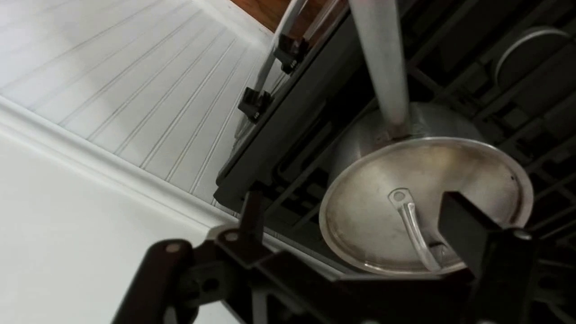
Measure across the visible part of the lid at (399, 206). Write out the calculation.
Physical size ≈ 18.4 cm
Opposite edges: (321, 206), (531, 206)
Apparent size = 531 - 321 = 210 px
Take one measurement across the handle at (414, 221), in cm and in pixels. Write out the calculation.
Physical size ≈ 7.5 cm
Opposite edges: (396, 189), (441, 268)
Apparent size = √((441 - 396)² + (268 - 189)²) = 91 px
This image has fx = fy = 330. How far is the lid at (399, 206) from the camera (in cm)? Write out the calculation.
Depth = focal length · physical size / apparent size = 330 · 18.4 / 210 = 28.9 cm
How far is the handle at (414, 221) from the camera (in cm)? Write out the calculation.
Depth = focal length · physical size / apparent size = 330 · 7.5 / 91 = 27.2 cm
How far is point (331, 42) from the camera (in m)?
0.319
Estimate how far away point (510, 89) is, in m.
0.328
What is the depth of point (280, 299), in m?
0.087
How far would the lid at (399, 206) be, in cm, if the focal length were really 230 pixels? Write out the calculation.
Depth = focal length · physical size / apparent size = 230 · 18.4 / 210 = 20.2 cm
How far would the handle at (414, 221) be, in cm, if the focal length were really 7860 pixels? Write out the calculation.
Depth = focal length · physical size / apparent size = 7860 · 7.5 / 91 = 647.8 cm
